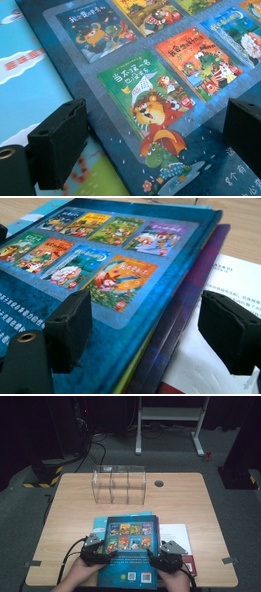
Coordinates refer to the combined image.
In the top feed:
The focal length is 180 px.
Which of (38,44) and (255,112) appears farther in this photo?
(38,44)

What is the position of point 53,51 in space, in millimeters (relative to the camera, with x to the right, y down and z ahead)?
(-52, -31, 124)

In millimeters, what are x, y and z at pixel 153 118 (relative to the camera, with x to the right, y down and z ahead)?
(13, 12, 105)

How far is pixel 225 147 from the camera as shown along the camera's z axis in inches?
3.46

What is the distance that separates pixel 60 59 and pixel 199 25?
10.7 cm

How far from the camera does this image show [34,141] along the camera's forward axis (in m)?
0.061

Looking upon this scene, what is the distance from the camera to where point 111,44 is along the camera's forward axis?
0.418 ft

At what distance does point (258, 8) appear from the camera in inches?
5.90

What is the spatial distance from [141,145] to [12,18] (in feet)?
0.445

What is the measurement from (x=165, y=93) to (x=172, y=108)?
1.1cm

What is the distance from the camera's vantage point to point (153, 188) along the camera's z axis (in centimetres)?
8.9

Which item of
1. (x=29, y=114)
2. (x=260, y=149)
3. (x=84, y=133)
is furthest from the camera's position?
(x=29, y=114)

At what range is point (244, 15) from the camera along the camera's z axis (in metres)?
0.146

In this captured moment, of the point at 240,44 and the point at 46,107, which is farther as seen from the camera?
the point at 240,44

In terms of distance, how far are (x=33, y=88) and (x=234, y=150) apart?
121mm

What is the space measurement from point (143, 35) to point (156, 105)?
0.185ft

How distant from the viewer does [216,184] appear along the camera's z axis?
0.265 feet

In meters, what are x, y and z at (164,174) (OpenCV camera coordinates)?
(0.018, 0.040, 0.092)

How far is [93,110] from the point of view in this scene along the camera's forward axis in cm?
10.2

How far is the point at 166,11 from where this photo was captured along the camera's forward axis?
144mm

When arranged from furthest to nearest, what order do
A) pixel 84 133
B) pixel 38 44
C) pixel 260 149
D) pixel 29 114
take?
pixel 38 44 > pixel 29 114 > pixel 84 133 > pixel 260 149

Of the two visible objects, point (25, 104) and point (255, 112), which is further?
point (25, 104)
